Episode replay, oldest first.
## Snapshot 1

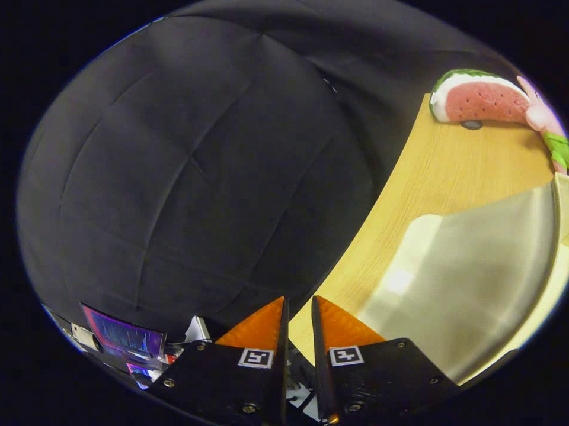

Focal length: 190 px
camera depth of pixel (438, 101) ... 231 millimetres
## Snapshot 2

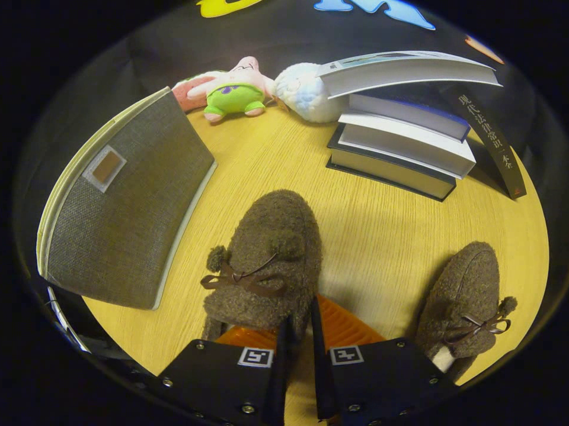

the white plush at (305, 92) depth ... 255 millimetres
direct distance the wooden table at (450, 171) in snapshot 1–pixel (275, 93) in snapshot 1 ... 584 millimetres
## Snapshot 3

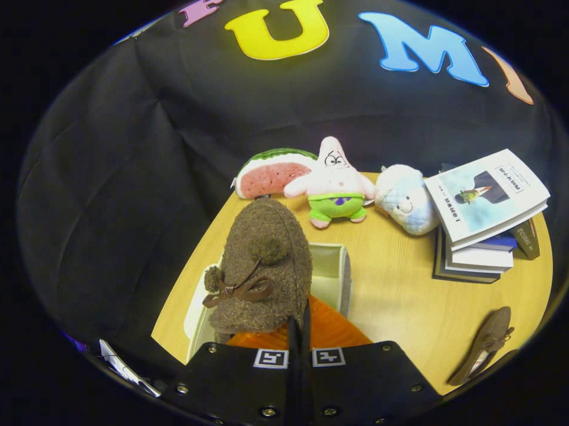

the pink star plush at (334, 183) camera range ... 408 millimetres
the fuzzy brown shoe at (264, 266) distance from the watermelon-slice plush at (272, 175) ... 442 millimetres
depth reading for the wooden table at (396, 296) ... 295 millimetres
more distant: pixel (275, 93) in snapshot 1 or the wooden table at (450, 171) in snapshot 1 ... Pixel (275, 93) in snapshot 1
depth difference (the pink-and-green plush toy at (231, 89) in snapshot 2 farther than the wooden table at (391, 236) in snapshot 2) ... 120 millimetres
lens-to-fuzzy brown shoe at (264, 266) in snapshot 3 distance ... 118 millimetres
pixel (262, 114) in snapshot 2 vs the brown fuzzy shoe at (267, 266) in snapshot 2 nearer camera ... The brown fuzzy shoe at (267, 266) in snapshot 2
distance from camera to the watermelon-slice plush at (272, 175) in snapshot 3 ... 529 millimetres
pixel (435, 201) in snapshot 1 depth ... 252 millimetres
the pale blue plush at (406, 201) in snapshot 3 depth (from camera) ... 339 millimetres
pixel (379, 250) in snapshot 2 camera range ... 177 millimetres
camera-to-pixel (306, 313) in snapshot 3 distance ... 103 millimetres
